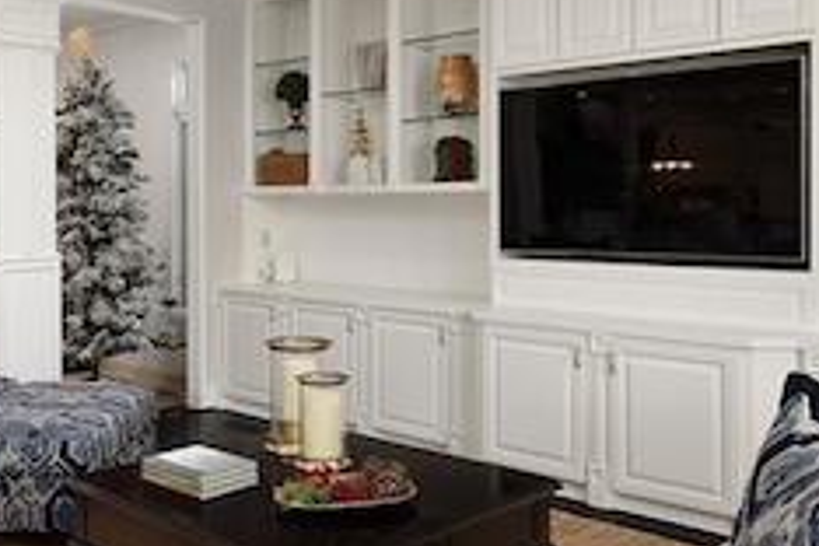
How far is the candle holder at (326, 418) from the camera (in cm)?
277.3
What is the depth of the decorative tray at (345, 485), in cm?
259.4
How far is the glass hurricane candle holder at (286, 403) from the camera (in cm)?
289.6
